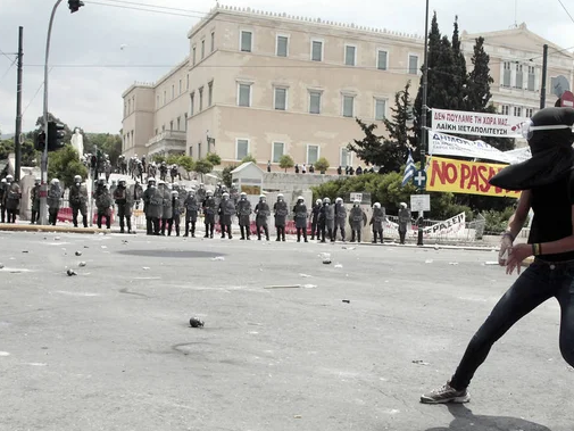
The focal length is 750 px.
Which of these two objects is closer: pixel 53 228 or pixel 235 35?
pixel 53 228

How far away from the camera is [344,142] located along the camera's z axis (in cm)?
7588

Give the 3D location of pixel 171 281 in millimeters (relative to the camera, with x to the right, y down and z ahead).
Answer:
(-1499, 853, 9768)

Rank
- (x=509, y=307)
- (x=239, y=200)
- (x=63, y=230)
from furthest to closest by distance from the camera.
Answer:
(x=239, y=200), (x=63, y=230), (x=509, y=307)

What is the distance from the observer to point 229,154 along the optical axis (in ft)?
237

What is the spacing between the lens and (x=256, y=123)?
239 feet

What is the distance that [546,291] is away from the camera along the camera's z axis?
4204 millimetres

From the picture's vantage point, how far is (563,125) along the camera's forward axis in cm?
411

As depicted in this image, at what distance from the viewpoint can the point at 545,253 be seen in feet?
13.4

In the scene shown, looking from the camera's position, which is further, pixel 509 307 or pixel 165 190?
pixel 165 190

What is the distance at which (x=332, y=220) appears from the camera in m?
29.2

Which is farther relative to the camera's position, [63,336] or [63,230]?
[63,230]

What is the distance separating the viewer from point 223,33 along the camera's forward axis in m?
70.9

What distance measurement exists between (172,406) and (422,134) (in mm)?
26060

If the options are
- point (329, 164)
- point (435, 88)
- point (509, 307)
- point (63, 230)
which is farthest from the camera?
point (329, 164)

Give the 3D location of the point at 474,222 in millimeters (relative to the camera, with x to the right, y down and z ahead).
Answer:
(8034, 292, 32017)

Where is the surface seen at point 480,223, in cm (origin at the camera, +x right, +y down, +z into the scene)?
(830, 34, 3210)

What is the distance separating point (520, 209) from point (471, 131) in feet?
84.3

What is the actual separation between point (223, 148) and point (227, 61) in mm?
8178

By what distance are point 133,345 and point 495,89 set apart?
248ft

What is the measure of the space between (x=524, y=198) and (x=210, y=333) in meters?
3.08

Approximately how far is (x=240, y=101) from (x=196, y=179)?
44.2 feet

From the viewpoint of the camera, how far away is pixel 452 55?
4474 centimetres
